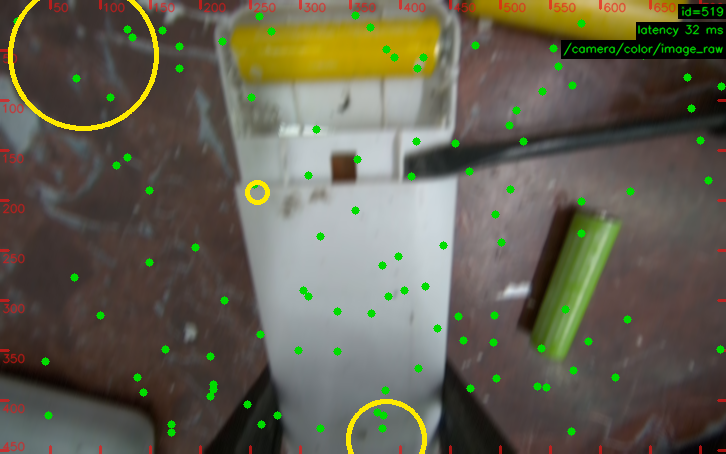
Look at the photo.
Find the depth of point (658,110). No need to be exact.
7cm

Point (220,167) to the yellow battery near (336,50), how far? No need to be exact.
5cm

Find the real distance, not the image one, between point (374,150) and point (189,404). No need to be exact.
12cm

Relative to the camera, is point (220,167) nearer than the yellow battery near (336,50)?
No

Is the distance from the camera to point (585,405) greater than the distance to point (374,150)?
Yes

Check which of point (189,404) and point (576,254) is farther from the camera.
Point (189,404)

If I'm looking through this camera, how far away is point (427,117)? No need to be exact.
6cm

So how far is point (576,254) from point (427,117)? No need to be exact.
6cm

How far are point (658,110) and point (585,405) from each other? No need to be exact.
10cm

